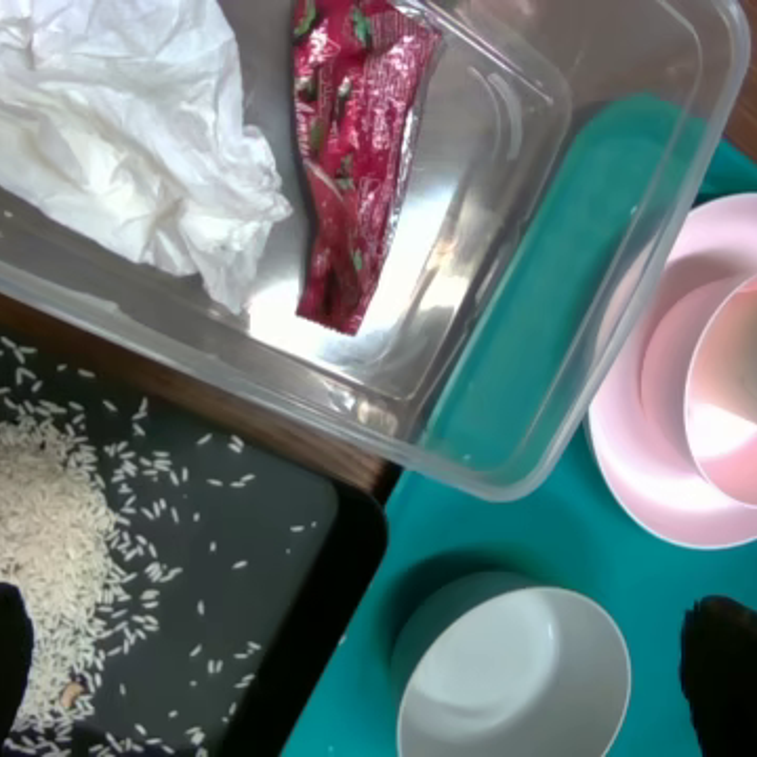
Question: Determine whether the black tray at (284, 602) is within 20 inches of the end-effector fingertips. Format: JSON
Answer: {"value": true}

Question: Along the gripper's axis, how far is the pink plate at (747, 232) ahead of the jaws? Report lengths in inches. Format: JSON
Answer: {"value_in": 10.9}

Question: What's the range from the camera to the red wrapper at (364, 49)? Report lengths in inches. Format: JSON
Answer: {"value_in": 10.1}

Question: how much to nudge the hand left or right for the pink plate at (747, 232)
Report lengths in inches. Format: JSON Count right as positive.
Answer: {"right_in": 7.8}

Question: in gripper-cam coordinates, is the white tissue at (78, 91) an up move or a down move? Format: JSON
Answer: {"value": "up"}

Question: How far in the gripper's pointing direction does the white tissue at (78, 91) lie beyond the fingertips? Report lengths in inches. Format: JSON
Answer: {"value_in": 7.2}

